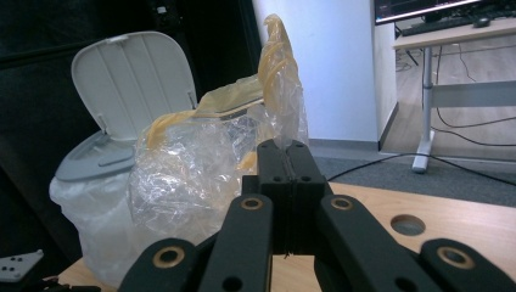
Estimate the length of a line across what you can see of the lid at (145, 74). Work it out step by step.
Actual size ≈ 17.2 cm
Edge pixels: (87, 106), (184, 53)
Size in pixels = √((184 − 87)² + (106 − 53)²) = 111 px
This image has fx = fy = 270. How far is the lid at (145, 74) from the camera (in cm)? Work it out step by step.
Depth = focal length × actual size / size in pixels = 270 × 17.2 / 111 = 41.8 cm
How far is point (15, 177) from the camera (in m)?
1.01
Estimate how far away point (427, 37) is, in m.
1.22
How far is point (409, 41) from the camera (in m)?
1.22
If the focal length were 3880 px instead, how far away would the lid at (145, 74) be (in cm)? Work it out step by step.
Depth = focal length × actual size / size in pixels = 3880 × 17.2 / 111 = 601.2 cm
